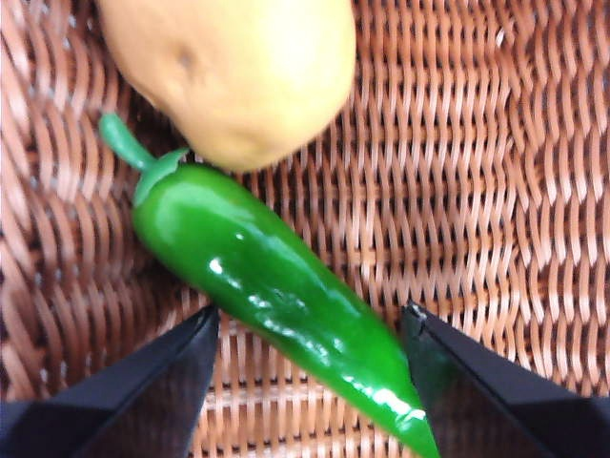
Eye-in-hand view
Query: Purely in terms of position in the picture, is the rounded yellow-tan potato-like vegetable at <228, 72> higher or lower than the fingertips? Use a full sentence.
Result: The rounded yellow-tan potato-like vegetable at <228, 72> is higher in the picture.
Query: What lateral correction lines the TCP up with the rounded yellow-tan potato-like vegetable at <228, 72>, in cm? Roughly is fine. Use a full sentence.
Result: Relative to the jaws, the side-to-side position of the rounded yellow-tan potato-like vegetable at <228, 72> is 2 cm left.
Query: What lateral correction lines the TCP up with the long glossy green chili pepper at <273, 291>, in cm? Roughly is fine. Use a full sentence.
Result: Relative to the jaws, the side-to-side position of the long glossy green chili pepper at <273, 291> is 1 cm left.
